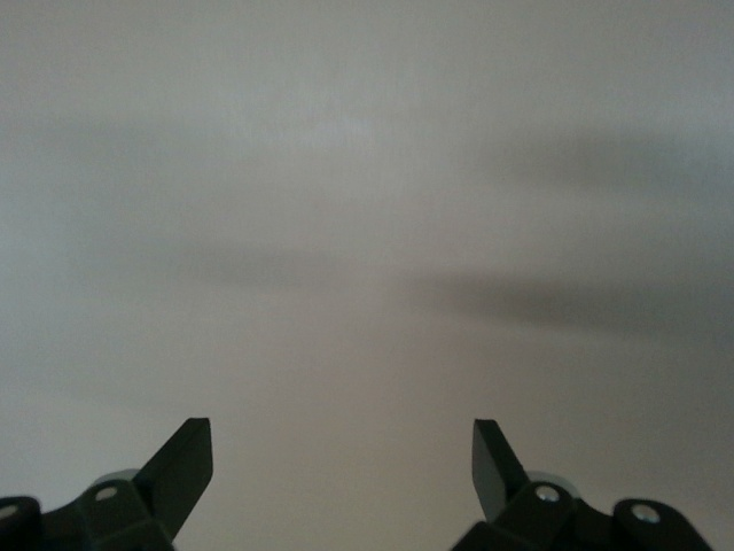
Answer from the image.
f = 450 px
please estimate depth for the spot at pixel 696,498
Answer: Around 33.7 cm
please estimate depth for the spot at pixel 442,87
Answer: Around 29.7 cm
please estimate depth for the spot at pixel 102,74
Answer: Around 35.8 cm
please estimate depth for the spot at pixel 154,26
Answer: Around 33.6 cm
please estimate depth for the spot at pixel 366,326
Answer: Around 36.5 cm
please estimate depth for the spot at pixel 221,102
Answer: Around 34.0 cm
